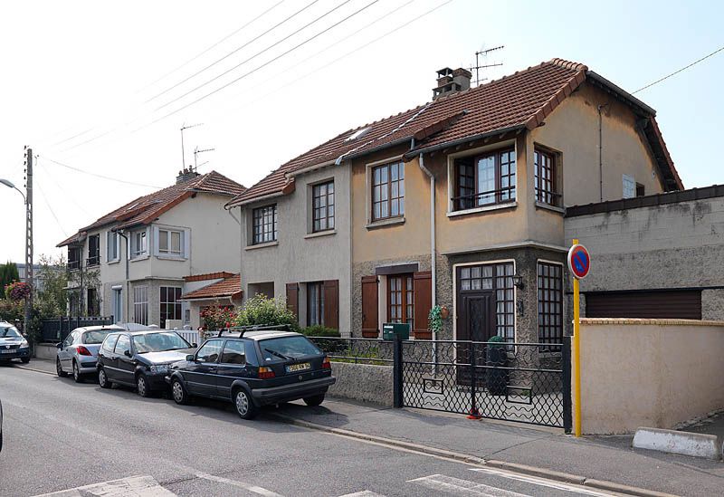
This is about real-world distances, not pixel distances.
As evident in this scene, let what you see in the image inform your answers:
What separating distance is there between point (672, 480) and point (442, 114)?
1257 cm

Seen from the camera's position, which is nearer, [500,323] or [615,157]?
[500,323]

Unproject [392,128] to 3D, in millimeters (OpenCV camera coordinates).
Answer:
(910, -3614, 19844)

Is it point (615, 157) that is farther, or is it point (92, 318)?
point (92, 318)

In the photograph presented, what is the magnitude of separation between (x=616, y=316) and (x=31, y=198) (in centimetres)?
2574

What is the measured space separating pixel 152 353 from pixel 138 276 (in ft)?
50.7

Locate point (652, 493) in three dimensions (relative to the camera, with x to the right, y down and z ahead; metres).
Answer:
(3.11, 2.62, 7.06)

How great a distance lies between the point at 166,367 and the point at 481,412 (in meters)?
7.43

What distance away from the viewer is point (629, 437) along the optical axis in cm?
981

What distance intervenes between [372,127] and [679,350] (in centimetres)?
1319

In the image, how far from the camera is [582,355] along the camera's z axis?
1002 cm

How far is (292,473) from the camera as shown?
311 inches

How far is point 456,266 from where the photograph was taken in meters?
15.7

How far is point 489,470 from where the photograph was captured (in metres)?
8.27

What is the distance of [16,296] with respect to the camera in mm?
30094

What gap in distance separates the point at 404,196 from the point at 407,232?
36.9 inches

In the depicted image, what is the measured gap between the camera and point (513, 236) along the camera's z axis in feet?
47.4

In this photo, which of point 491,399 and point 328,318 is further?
point 328,318

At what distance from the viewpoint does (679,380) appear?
1072cm

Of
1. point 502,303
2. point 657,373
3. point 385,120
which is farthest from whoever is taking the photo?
point 385,120

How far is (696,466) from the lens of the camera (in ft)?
26.6

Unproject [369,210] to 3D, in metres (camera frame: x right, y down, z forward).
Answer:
(0.22, -1.06, 18.48)

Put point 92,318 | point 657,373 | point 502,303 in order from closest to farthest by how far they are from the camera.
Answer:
point 657,373, point 502,303, point 92,318
